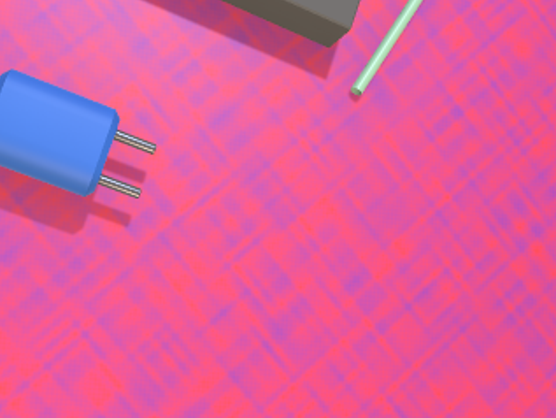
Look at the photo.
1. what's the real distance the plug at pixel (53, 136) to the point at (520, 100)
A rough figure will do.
22 centimeters
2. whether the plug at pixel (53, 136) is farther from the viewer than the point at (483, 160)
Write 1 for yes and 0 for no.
0
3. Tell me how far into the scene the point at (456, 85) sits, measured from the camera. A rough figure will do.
34 centimeters
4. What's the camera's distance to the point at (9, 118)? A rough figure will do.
25 centimeters
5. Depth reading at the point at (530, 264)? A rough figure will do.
35 centimeters
